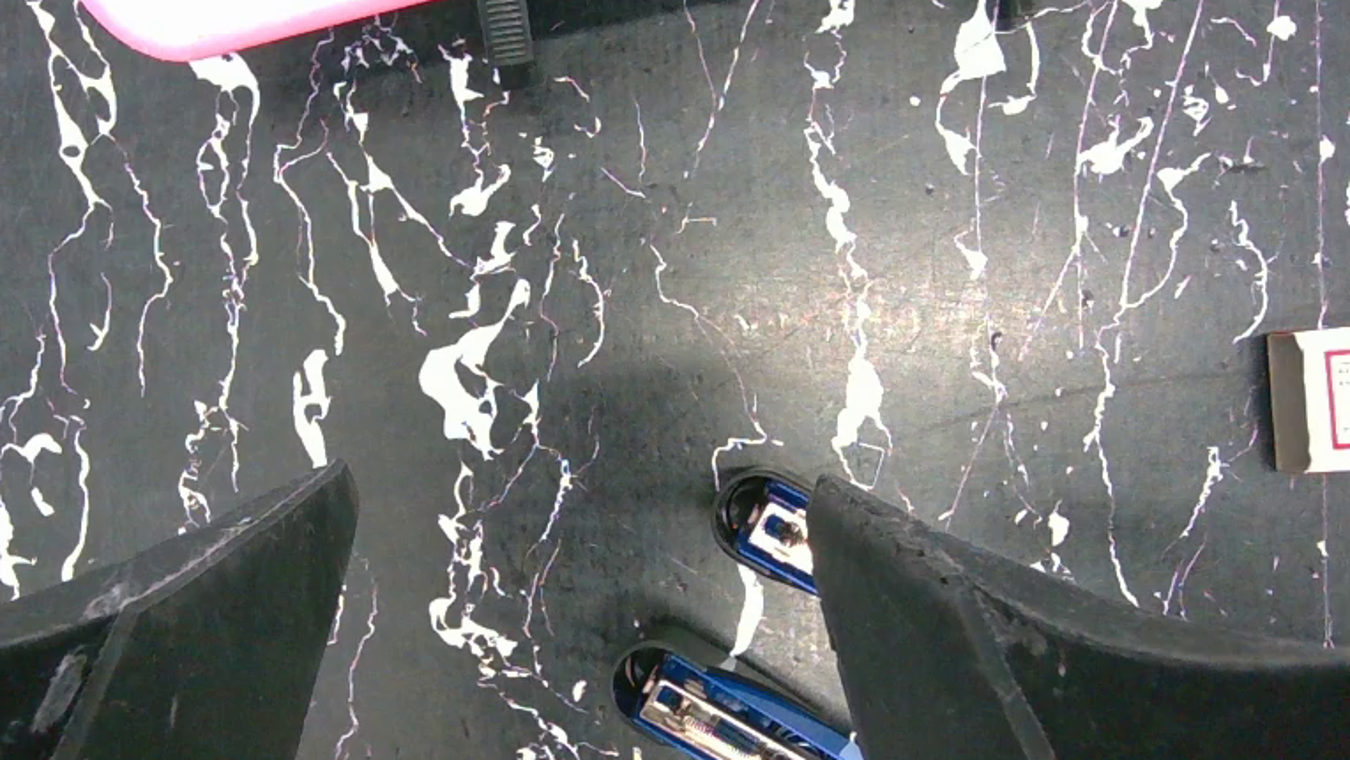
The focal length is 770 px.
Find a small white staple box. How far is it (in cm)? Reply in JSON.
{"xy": [1304, 352], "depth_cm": 20.2}
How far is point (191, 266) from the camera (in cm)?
26.4
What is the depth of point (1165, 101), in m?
0.217
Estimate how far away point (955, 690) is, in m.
0.089
